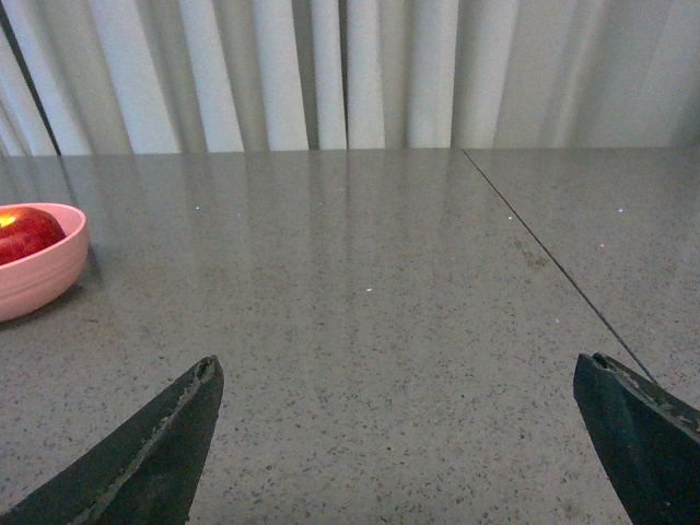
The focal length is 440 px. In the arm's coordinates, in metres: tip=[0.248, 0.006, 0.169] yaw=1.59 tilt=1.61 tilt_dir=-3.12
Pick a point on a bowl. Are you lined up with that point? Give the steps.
Bowl: at (38, 275)
Going straight down, the gripper lands: below the image
Offset right in the image ≈ -0.228 m
Offset up in the image ≈ 0.181 m
Image right, in the arm's axes = (cos(yaw), sin(yaw)) = (cos(1.59), sin(1.59)) = (-0.019, 1.000)
Image up, in the arm's axes = (-sin(yaw), cos(yaw)) = (-1.000, -0.019)
Move = offset right · image right + offset up · image up = -0.228 · (-0.019, 1.000) + 0.181 · (-1.000, -0.019) = (-0.177, -0.231) m
Target = tip + move = (0.248, 0.006) + (-0.177, -0.231) = (0.071, -0.225) m
Length of the move = √((-0.177)² + (-0.231)²) = 0.291 m
Lined up (within 0.02 m)? 0.291 ≥ 0.02, so no
